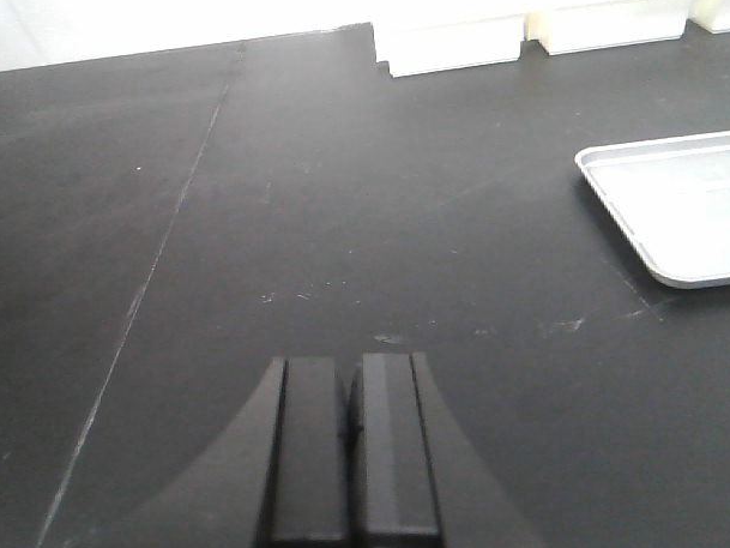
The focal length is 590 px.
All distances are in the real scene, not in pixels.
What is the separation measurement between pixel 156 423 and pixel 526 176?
28.5 centimetres

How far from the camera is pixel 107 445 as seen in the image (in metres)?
0.276

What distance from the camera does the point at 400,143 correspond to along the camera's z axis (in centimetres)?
47.7

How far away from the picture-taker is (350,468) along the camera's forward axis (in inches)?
3.66

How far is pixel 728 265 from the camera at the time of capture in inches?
12.57

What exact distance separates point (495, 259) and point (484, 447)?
0.416 ft

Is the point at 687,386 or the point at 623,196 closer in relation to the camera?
the point at 687,386

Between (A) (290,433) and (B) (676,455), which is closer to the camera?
(A) (290,433)

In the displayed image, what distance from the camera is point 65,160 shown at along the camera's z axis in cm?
53.0

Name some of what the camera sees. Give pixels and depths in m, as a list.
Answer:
- tray (686, 212): 0.358 m
- bare bench (338, 188): 0.433 m

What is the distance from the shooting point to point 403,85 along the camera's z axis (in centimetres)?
57.0

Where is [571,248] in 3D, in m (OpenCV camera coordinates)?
(0.120, -0.015, 0.348)

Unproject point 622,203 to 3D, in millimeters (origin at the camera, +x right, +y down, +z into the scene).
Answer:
(159, -44, 372)

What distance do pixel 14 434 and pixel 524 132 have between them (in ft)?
1.286

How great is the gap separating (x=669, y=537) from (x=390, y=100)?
42.2 cm

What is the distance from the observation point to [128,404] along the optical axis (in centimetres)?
29.4

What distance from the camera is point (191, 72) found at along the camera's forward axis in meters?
0.684

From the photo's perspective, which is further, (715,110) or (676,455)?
(715,110)
